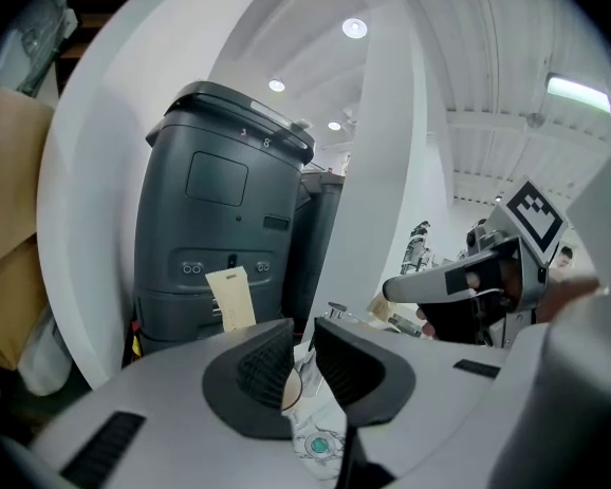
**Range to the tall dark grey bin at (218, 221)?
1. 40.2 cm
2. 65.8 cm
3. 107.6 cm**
1

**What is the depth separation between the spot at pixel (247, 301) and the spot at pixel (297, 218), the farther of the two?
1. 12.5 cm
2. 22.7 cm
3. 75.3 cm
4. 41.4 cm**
3

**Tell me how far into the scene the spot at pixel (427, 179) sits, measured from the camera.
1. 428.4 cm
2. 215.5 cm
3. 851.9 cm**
1

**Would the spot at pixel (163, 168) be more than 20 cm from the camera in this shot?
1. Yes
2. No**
1

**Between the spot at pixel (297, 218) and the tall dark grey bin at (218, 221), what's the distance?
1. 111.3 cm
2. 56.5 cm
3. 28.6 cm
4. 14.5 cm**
2

